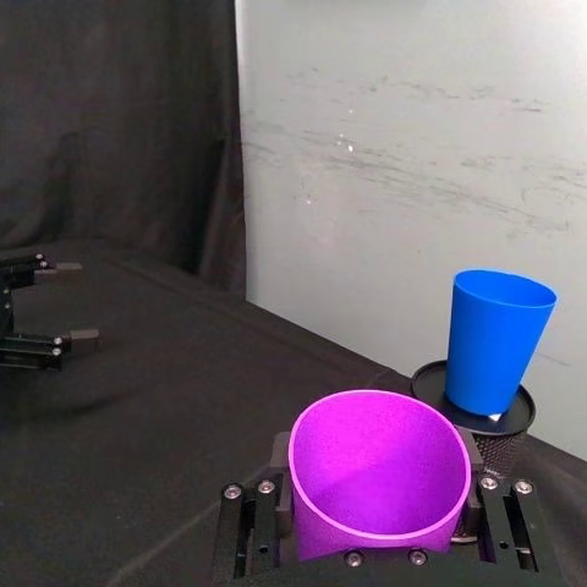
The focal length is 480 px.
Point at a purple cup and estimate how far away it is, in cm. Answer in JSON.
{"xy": [380, 470], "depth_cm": 16.7}
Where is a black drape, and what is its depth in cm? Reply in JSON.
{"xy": [92, 109], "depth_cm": 73.9}
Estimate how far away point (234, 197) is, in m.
0.966
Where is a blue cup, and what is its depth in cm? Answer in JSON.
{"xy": [500, 312], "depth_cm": 27.5}
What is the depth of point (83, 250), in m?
0.759
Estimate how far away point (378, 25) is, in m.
0.727
